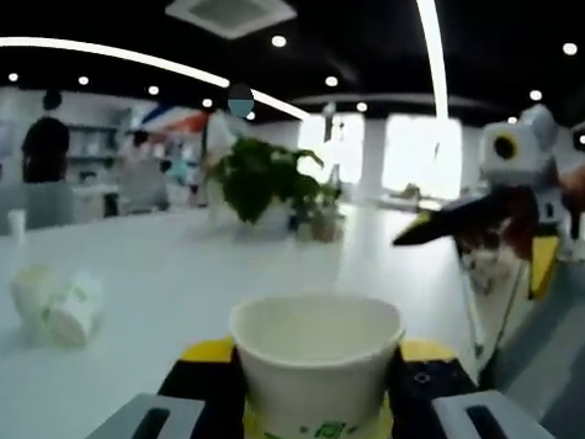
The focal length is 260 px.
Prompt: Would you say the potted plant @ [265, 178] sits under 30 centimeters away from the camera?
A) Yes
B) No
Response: B

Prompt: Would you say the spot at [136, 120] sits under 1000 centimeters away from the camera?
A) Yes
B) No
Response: A

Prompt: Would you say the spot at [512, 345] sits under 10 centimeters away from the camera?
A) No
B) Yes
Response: A

